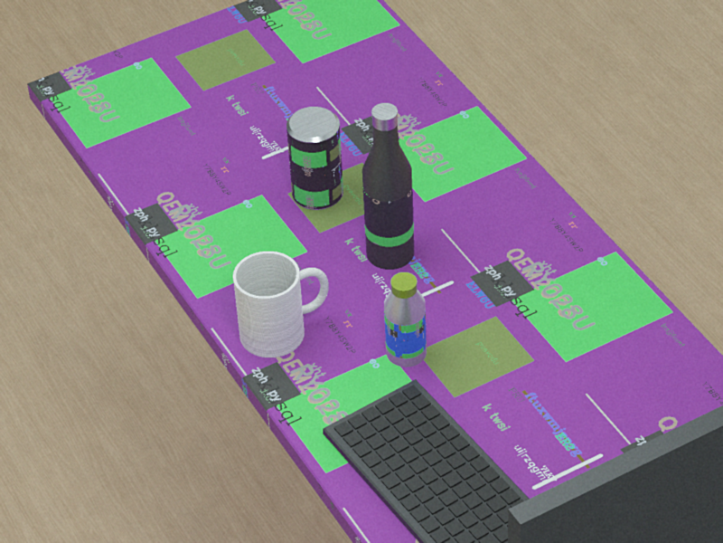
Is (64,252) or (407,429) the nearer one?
(407,429)

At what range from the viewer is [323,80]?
2991 mm

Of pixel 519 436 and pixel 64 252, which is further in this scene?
pixel 64 252

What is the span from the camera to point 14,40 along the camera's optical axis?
166.56 inches

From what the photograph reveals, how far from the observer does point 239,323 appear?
2.63 metres

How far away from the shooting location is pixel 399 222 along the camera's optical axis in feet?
8.78

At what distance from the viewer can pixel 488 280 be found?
2.71 metres

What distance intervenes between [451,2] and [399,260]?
162.5cm

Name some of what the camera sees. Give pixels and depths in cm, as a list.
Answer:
- can [314, 157]: 274.3 cm
- mug [273, 302]: 257.0 cm

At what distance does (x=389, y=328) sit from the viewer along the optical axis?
258.1 cm

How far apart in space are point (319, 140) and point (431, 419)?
1.318 ft

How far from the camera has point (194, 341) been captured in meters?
3.65

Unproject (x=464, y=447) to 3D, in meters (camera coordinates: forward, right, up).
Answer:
(2.505, 0.117, -0.198)

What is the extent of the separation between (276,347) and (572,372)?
0.35 metres

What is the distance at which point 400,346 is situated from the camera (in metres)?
2.59

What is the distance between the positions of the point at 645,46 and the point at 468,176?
54.77 inches

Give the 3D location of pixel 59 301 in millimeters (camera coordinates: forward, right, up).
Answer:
(3732, -508, -51)

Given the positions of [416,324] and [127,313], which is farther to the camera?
[127,313]
